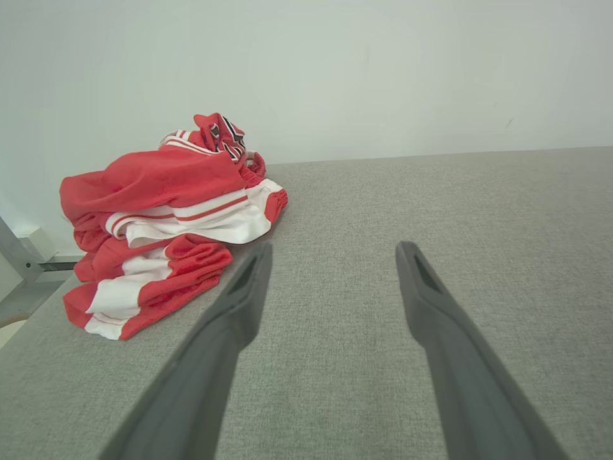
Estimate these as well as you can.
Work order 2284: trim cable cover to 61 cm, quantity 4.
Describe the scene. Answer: A crumpled red and white piece of clothing or cloth lies at the left of a flat grey surface, near a pale wall. Two blurry grey gripper fingers reach in from the bottom of the view. The rest of the surface is empty.
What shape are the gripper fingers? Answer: Long and tapered
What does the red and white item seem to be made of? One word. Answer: Fabric
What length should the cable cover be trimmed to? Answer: The cable cover should be trimmed to 61 cm.
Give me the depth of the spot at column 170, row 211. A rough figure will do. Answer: approximately 0.27 m
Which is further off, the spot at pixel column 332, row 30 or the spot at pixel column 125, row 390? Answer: the spot at pixel column 332, row 30
